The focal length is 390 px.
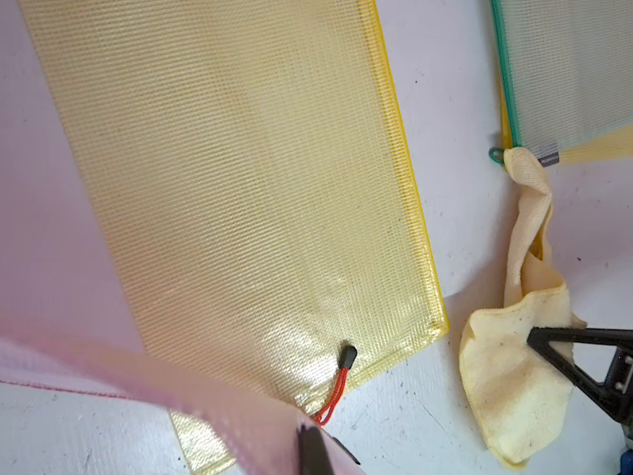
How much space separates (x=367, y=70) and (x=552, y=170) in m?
0.234

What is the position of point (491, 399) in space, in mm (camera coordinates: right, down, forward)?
(156, 136, 361)

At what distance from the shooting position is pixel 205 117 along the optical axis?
255mm

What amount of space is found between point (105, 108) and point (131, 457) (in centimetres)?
21.1

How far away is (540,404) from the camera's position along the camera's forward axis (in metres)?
0.366

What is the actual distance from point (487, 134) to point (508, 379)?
20.9 cm

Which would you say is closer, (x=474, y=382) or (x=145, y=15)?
(x=145, y=15)

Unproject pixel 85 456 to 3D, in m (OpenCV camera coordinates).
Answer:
(-0.147, 0.130, 0.238)

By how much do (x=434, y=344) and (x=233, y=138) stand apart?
0.244m

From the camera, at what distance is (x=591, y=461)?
0.482 m

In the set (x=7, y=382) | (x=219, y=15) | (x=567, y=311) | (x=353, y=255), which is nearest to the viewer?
(x=7, y=382)

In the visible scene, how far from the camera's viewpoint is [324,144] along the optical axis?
0.970 feet

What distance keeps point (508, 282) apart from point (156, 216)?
12.56 inches

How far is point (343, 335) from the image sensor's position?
0.317 meters

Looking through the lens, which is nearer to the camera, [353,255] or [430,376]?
[353,255]

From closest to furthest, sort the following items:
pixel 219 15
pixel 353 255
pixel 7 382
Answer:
pixel 7 382, pixel 219 15, pixel 353 255

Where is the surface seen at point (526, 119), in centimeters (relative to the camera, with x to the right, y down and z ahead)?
(19.8, -10.5, 38.2)

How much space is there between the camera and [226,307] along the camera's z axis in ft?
0.890

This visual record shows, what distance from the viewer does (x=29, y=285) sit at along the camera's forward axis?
218 mm

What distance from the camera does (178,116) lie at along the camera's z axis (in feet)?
0.812

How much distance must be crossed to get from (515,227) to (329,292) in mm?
199

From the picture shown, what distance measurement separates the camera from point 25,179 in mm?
213
